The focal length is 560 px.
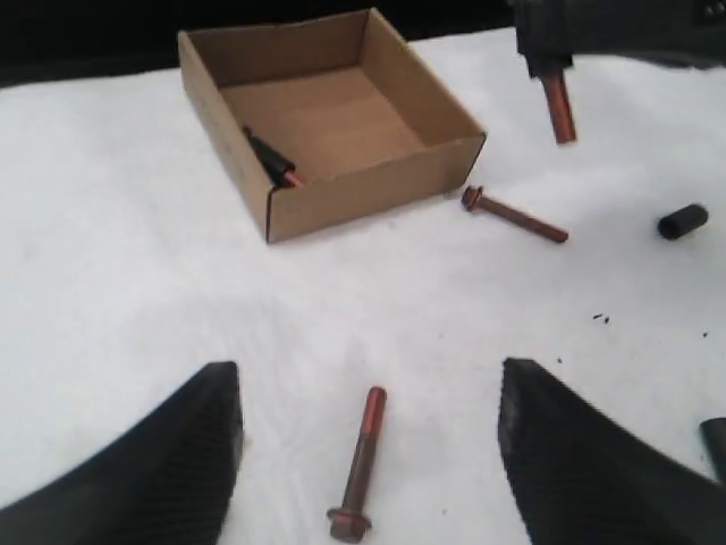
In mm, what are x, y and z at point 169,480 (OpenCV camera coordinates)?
(-28, 33, 80)

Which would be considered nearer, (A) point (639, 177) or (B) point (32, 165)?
(B) point (32, 165)

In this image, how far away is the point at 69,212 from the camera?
1.072ft

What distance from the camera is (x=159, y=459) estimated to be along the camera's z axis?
7.9 cm

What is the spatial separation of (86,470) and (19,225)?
0.289 metres

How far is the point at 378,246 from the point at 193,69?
0.162 meters

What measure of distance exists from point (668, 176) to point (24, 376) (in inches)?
17.83

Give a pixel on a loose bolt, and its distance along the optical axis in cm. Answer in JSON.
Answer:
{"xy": [357, 466], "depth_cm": 26.2}

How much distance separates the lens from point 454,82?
0.468m

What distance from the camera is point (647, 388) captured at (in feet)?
1.064

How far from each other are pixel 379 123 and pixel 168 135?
5.83 inches

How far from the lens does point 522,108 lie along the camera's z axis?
1.519ft

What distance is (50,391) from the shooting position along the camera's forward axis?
266mm

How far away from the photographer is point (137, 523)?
0.069 m

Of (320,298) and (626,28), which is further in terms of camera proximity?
(320,298)

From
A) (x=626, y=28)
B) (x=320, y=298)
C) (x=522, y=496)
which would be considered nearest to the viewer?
(x=522, y=496)

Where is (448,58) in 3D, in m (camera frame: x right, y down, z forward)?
(0.073, -0.164, 0.487)

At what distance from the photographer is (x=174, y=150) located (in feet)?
1.207
